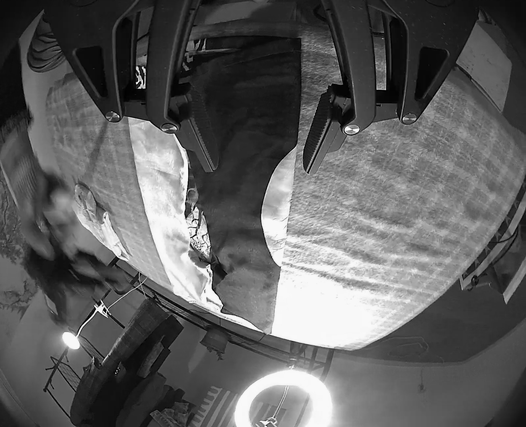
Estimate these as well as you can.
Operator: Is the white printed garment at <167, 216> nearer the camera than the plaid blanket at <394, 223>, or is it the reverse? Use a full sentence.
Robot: Of the white printed garment at <167, 216> and the plaid blanket at <394, 223>, nearest the camera position is the plaid blanket.
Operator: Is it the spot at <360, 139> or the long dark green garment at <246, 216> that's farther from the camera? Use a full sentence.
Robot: In terms of distance to the camera, between the spot at <360, 139> and the long dark green garment at <246, 216> the larger belongs to the long dark green garment at <246, 216>.
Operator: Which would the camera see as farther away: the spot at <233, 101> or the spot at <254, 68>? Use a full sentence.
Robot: Measured from the camera, the farther of the spot at <233, 101> and the spot at <254, 68> is the spot at <233, 101>.
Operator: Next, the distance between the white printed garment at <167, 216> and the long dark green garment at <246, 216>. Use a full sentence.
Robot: The vector from the white printed garment at <167, 216> to the long dark green garment at <246, 216> has a length of 14.4 centimeters.
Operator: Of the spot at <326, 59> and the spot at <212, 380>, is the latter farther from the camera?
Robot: yes
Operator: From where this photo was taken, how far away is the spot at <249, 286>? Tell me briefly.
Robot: The spot at <249, 286> sits 34.4 centimeters from the camera.
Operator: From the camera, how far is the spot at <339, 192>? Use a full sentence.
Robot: The z-distance from the camera to the spot at <339, 192> is 18.9 centimeters.
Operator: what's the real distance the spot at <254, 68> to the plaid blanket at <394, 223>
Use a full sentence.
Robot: Taking depth into account, the spot at <254, 68> and the plaid blanket at <394, 223> are 20.7 centimeters apart.
